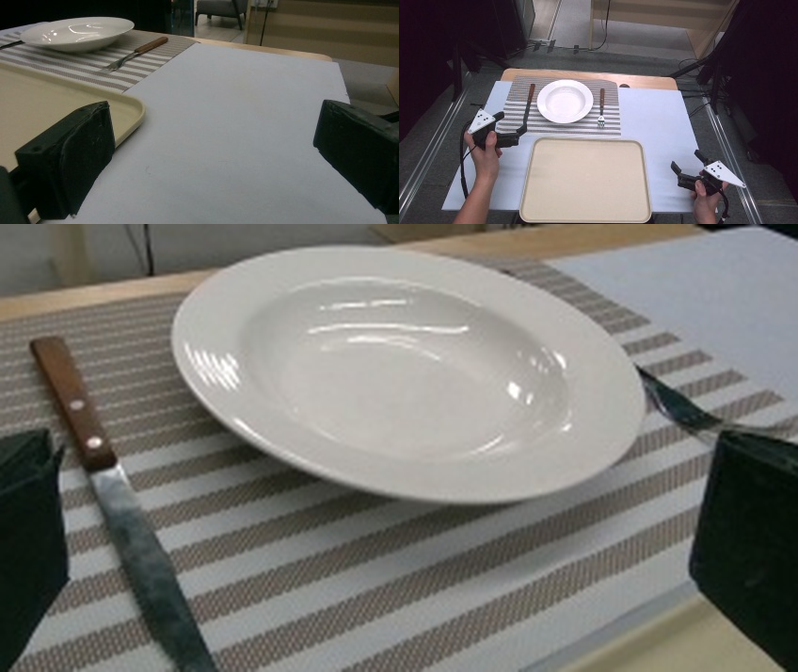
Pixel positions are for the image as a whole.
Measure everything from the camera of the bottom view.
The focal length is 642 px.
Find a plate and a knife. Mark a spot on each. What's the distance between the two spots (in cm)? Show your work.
Plate: pixel (408, 367), depth ~ 33.5 cm
Knife: pixel (127, 517), depth ~ 23.9 cm
Offset across the image ~ 13.7 cm
Depth offset = 33.5 - 23.9 = 9.6 cm
Straight-line distance = sqrt(offset across the image**2 + depth offset**2) = sqrt(13.7**2 + 9.6**2) = 16.7 cm
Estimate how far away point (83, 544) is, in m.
0.23
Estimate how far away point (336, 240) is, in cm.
238.9
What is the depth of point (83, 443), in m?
0.26
